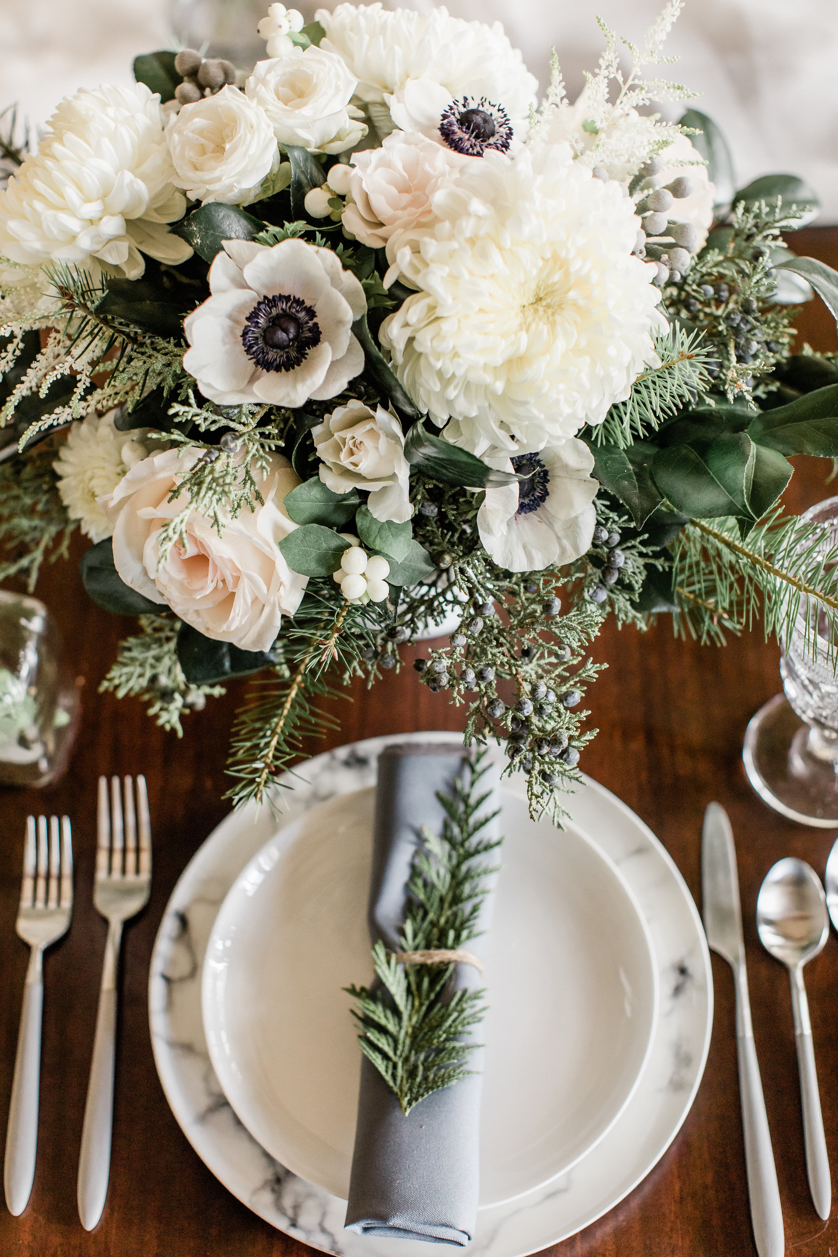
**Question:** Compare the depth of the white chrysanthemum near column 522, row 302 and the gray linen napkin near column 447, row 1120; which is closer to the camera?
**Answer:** white chrysanthemum

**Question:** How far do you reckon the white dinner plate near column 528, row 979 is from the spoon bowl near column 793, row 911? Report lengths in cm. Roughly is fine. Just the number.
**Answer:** 13

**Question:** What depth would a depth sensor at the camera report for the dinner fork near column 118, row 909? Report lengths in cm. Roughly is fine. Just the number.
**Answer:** 54

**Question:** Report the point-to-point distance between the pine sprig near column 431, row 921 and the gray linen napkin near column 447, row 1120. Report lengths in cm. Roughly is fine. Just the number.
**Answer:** 9

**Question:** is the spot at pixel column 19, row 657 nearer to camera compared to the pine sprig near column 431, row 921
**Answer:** No.

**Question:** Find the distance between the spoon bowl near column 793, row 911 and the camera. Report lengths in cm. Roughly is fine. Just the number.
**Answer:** 52

